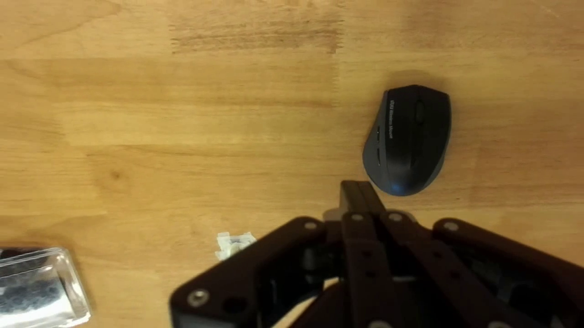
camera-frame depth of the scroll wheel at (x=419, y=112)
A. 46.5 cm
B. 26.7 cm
B. 26.7 cm

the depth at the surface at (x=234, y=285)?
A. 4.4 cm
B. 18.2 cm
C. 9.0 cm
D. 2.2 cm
C. 9.0 cm

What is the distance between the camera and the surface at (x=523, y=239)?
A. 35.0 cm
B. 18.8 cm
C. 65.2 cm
A. 35.0 cm

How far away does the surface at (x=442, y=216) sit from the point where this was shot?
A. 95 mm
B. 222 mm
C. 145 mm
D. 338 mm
D. 338 mm

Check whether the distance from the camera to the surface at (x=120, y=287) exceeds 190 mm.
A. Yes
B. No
A. Yes

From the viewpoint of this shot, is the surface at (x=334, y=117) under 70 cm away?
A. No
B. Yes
B. Yes

